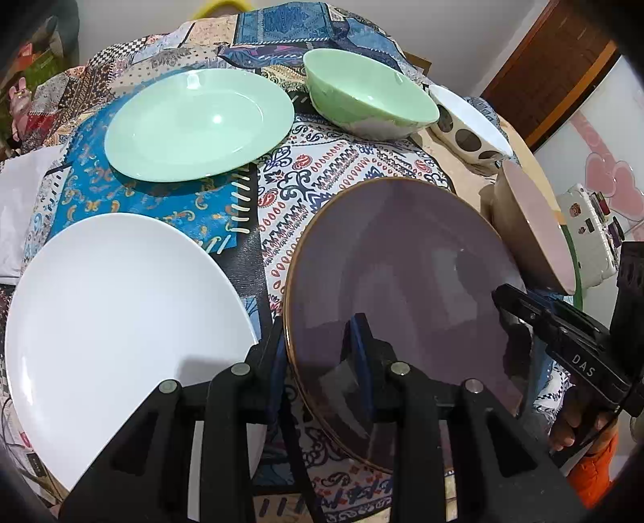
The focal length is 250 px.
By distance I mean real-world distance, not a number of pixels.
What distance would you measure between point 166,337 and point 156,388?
5.5 centimetres

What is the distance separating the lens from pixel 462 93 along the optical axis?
5.423 feet

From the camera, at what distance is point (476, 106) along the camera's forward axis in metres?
0.317

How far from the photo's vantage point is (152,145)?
15.8cm

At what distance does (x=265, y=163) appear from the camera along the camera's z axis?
0.180 m

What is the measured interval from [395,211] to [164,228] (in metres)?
0.146

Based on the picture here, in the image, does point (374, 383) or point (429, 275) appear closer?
point (374, 383)

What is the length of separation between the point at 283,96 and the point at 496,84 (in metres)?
2.369

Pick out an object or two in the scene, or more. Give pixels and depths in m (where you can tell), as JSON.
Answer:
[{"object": "dotted white bowl", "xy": [471, 121], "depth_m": 0.287}, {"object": "white plate", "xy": [121, 314], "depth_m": 0.106}, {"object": "green bowl", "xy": [370, 97], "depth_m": 0.242}, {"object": "pink bowl", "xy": [531, 225]}, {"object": "green plate", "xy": [197, 124], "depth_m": 0.182}, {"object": "purple plate", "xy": [402, 281], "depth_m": 0.146}]

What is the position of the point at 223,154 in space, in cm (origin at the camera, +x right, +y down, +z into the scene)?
(-7.7, -8.3, 16.9)

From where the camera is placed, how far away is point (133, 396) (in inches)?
3.60

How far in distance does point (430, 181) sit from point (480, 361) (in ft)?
0.500

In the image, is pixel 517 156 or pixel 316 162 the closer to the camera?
pixel 316 162

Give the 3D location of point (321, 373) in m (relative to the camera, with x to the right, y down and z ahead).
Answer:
(-0.001, 0.051, 0.105)

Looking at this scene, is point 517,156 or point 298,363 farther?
point 517,156

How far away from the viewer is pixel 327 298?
121 mm

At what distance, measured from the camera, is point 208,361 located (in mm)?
110

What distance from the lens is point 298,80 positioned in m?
0.228
